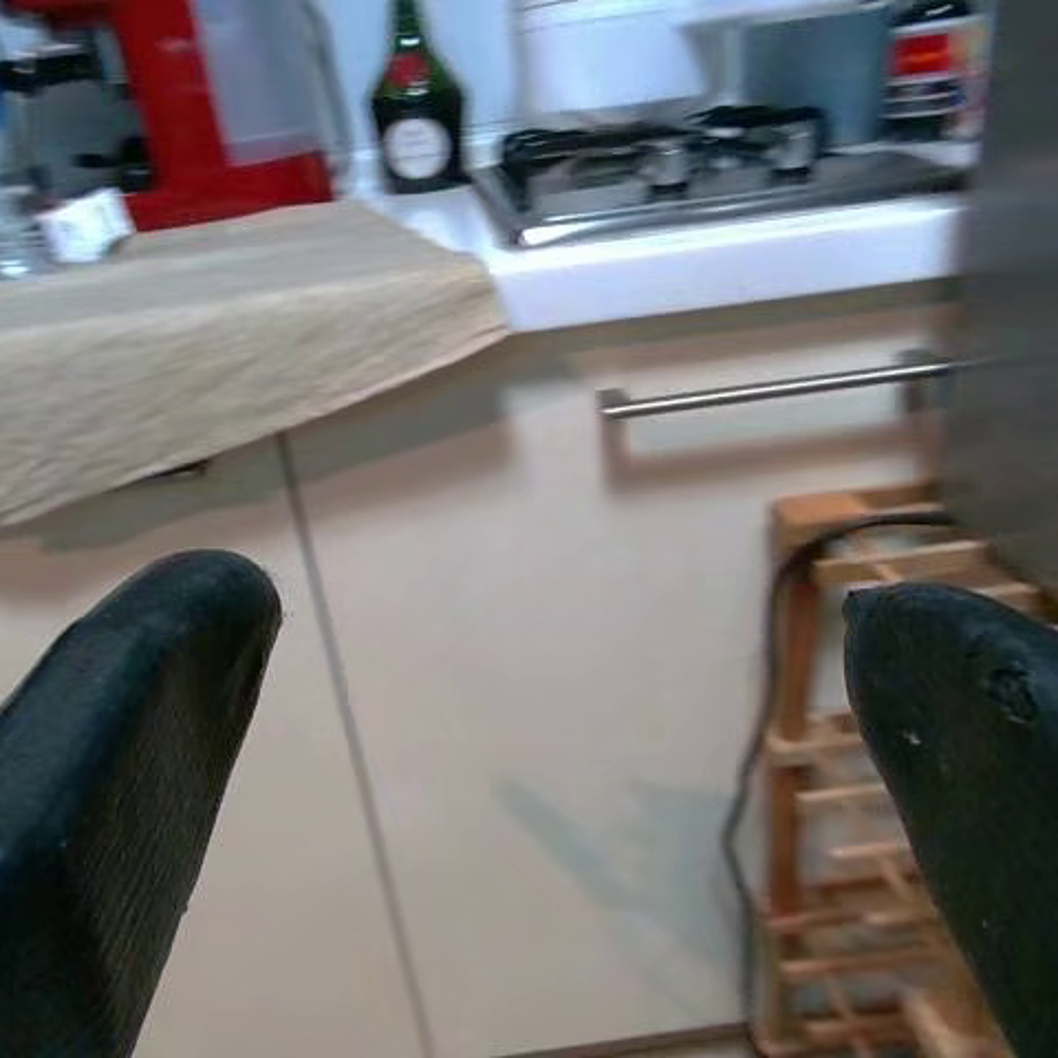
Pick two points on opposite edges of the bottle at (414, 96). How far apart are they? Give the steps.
Actual size ≈ 8.9 cm
Edges: (373, 96), (463, 96)
Size in pixels = 463 − 373 = 90 px
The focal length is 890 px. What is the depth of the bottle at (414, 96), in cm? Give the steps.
Distance = focal length × actual size / size in pixels = 890 × 8.9 / 90 = 88.0 cm
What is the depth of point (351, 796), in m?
0.63
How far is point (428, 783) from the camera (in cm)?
63.3
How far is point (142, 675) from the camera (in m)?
0.07
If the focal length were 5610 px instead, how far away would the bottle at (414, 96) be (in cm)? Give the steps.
Distance = focal length × actual size / size in pixels = 5610 × 8.9 / 90 = 554.8 cm
